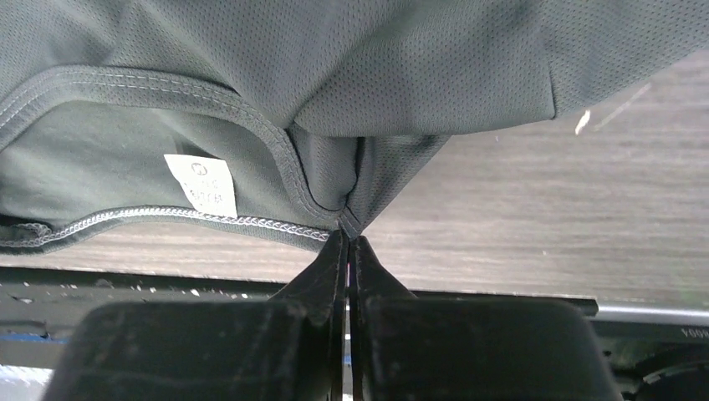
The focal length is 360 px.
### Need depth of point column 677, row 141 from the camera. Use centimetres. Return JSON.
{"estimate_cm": 12.9}

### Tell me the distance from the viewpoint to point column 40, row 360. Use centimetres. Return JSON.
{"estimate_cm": 28.6}

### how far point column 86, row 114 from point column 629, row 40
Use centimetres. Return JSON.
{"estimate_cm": 19.2}

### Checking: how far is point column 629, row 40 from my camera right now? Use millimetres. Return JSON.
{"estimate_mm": 102}

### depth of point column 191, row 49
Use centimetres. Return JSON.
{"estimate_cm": 11.8}

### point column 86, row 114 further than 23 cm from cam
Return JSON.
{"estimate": false}

